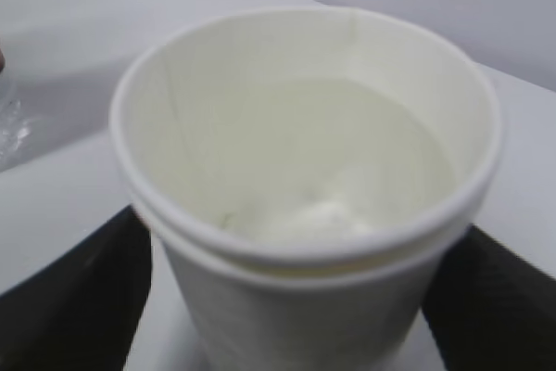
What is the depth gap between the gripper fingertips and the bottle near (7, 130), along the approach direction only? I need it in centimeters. 9.3
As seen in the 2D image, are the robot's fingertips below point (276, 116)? yes
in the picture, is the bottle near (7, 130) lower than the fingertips no
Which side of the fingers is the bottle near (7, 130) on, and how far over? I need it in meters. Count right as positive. -0.123
